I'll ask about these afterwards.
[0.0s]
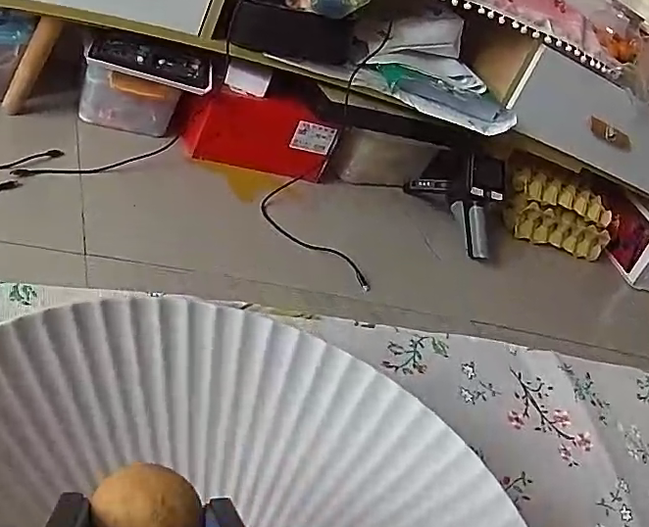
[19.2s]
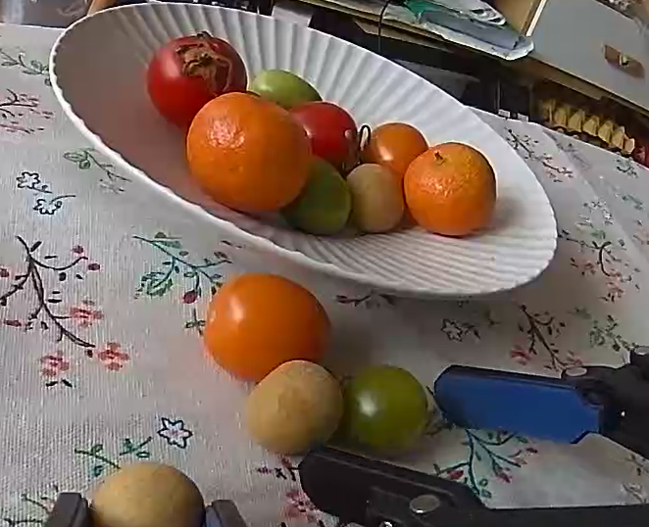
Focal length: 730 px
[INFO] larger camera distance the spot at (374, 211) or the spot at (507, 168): the spot at (507, 168)
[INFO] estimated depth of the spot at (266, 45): 35 cm
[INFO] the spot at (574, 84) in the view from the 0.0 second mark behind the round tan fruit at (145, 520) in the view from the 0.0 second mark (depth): 109 cm
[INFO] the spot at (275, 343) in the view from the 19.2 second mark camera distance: 20 cm
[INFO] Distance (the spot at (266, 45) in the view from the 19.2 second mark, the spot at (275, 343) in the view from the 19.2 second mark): 20 cm
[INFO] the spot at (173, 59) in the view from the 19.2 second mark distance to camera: 26 cm
